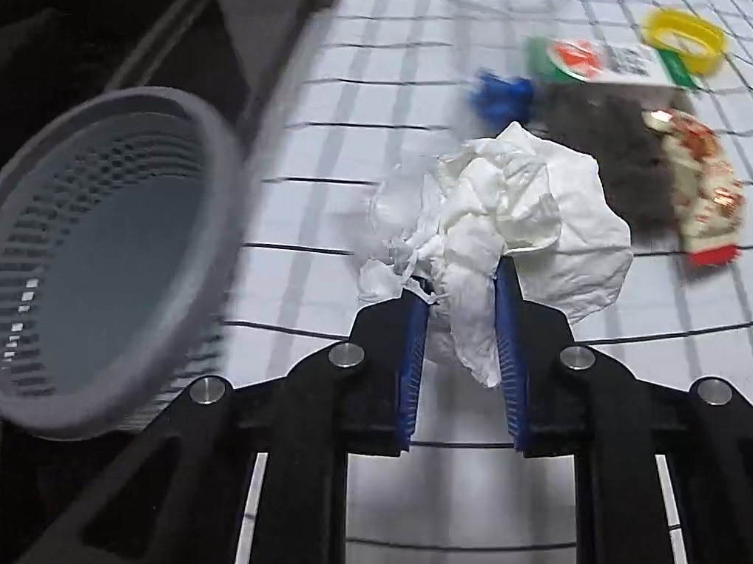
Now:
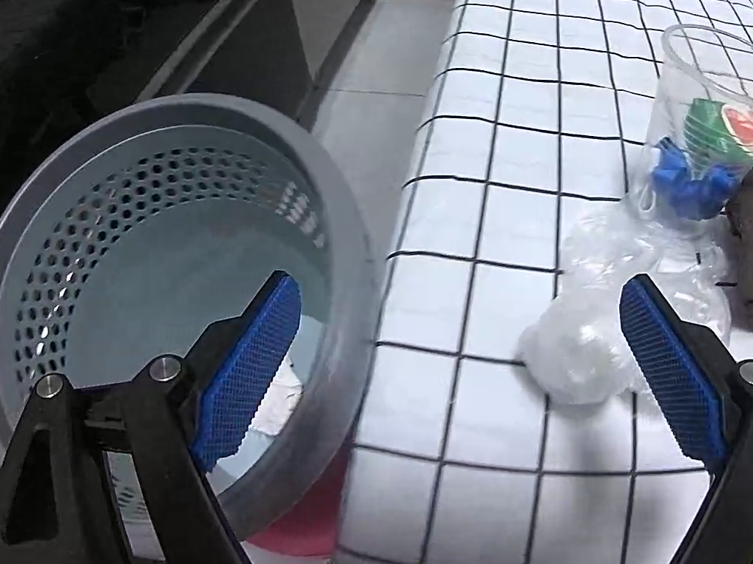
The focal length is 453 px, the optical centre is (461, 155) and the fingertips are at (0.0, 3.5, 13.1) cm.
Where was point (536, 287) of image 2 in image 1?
[370, 195]
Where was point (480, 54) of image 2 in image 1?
[348, 32]
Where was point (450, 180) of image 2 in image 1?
[310, 126]
